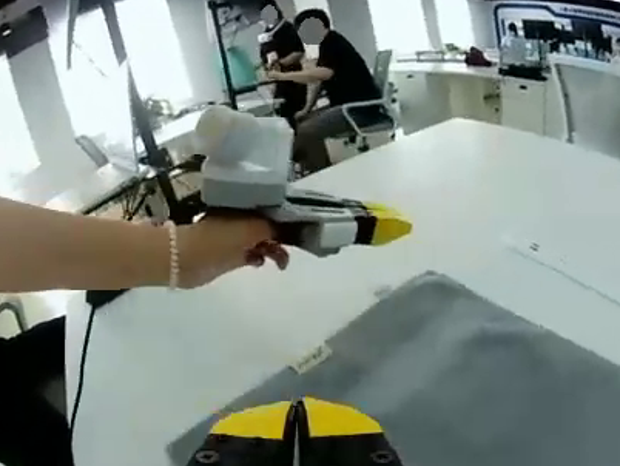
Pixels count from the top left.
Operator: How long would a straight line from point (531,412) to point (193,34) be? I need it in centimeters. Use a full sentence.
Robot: The distance from point (531,412) to point (193,34) is 513 centimeters.
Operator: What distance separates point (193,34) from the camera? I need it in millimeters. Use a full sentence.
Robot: The depth of point (193,34) is 3884 millimeters.
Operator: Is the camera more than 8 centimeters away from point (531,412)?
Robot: yep
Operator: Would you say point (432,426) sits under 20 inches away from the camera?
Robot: yep
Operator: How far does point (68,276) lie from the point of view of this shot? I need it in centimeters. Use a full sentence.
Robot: The range from the camera to point (68,276) is 19 centimeters.
